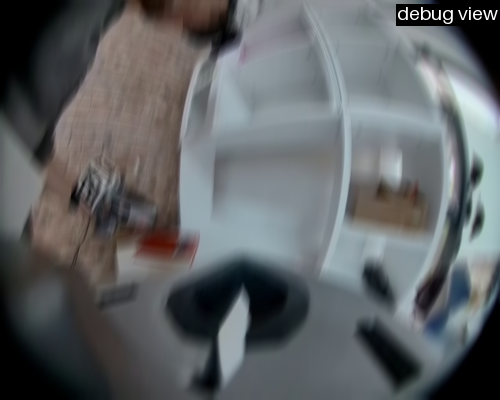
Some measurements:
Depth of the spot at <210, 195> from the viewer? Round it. ~77 cm
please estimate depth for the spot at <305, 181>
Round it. ~55 cm
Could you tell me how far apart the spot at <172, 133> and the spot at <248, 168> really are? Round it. ~54 cm
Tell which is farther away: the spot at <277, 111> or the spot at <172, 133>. The spot at <172, 133>
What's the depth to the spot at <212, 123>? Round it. ~39 cm
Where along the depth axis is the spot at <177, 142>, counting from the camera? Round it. ~65 cm
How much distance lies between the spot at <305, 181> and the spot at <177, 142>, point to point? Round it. ~79 cm
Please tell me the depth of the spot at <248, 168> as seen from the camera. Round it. ~72 cm
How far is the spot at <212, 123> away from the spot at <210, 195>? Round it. ~48 cm
